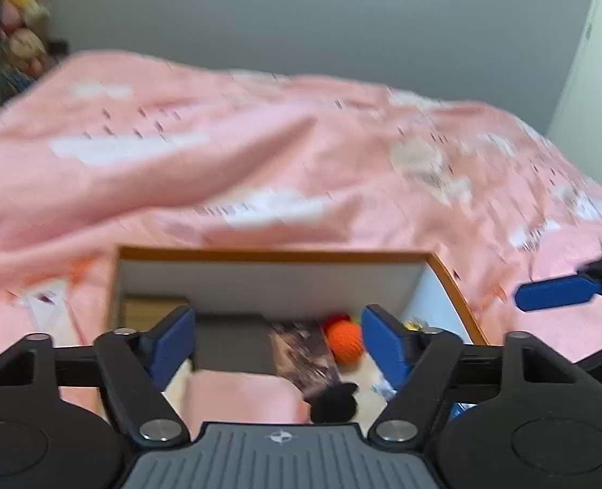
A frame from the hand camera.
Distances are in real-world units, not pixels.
Prompt: How long would a straight line from pixel [132, 404] to pixel [550, 108] be?
Response: 287.7 cm

Prompt: Camera distance of pixel [589, 30]?
Response: 180.8 cm

Prompt: Let me know the depth of pixel [289, 157].
Response: 56.2 cm

